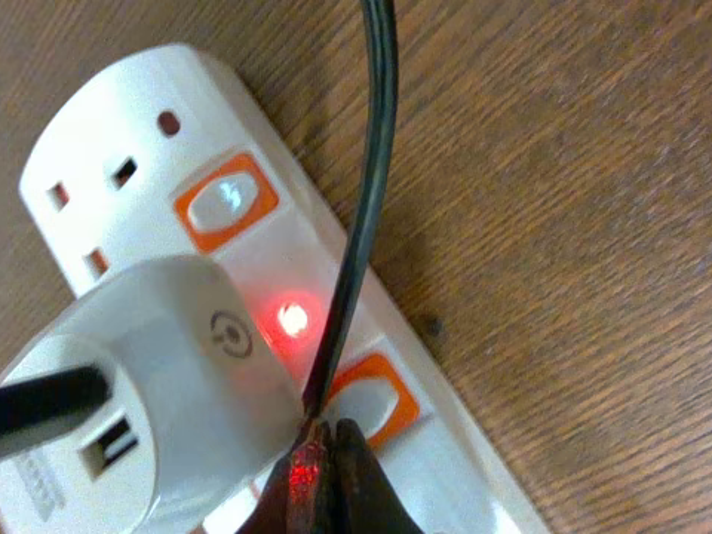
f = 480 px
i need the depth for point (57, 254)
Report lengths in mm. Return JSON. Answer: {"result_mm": 126}
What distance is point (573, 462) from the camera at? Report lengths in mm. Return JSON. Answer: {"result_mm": 108}
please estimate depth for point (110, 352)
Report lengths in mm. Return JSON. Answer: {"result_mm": 76}
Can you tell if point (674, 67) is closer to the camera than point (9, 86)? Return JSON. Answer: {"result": true}
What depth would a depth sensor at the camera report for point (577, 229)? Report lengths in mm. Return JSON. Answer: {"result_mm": 104}
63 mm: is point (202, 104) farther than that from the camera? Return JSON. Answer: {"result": true}
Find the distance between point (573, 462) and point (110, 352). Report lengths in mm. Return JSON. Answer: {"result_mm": 98}
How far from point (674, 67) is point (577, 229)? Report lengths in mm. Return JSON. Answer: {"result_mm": 36}
